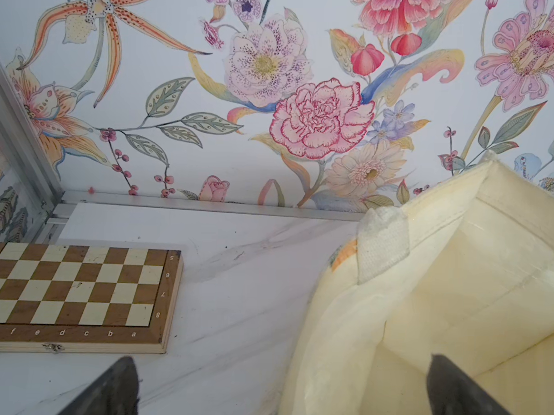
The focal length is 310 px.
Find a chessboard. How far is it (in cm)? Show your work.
Pixel: (44, 297)
Opposite edges: (54, 351), (55, 245)
Size in pixels = sqrt((55 - 54)**2 + (351 - 245)**2) = 106 px
Physical size ~ 12.9 cm
Depth = focal length * physical size / size in pixels = 310 * 12.9 / 106 = 37.7 cm
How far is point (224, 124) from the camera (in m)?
0.46
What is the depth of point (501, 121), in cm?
48.5
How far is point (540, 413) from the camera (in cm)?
24.6
